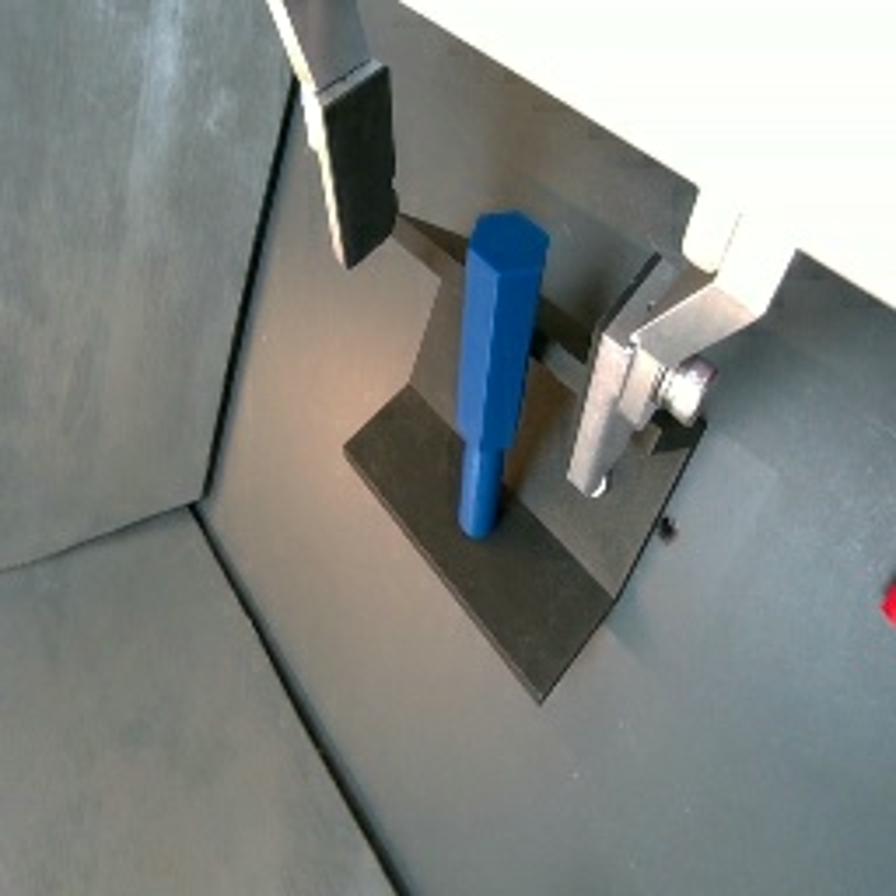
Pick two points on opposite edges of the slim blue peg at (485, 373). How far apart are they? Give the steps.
True span ≈ 2.0 cm
Edge pixels: (459, 369), (524, 380)
Apparent span = √((524 - 459)² + (380 - 369)²) = 66 px
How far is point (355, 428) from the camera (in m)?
0.299
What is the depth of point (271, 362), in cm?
34.6
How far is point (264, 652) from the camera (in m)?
0.353
